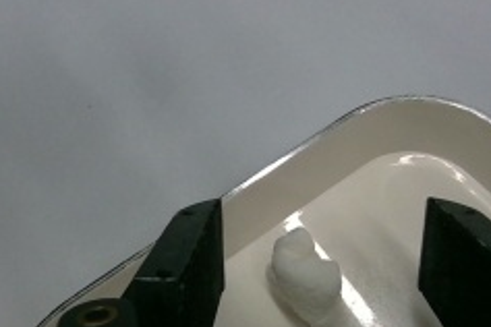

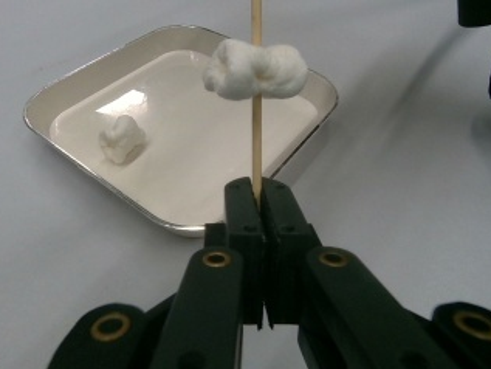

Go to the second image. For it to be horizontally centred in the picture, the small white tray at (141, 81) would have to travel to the right.
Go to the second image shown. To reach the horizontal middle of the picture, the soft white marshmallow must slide right.
